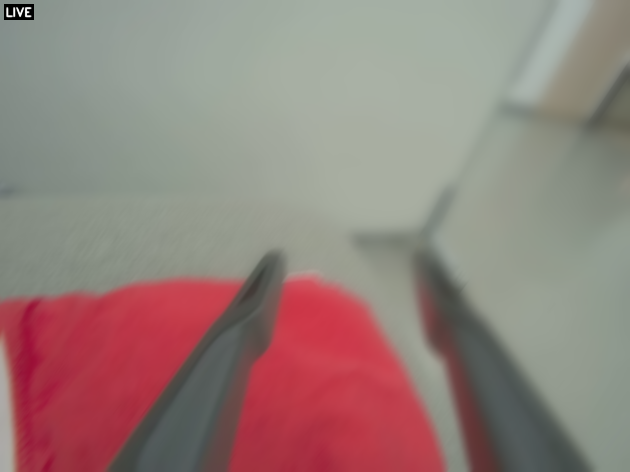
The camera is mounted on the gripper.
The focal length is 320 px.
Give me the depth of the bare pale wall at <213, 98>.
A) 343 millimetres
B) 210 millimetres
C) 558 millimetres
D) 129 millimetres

C) 558 millimetres

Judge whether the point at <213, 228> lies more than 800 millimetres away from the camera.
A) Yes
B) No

B) No

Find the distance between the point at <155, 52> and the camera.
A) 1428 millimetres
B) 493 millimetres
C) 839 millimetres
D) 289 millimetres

B) 493 millimetres

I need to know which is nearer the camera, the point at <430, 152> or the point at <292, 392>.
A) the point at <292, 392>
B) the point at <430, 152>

A) the point at <292, 392>

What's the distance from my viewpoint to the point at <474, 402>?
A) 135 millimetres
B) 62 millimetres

B) 62 millimetres

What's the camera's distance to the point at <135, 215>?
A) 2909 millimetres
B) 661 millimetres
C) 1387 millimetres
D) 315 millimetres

D) 315 millimetres

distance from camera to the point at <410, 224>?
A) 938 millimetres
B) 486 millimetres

A) 938 millimetres

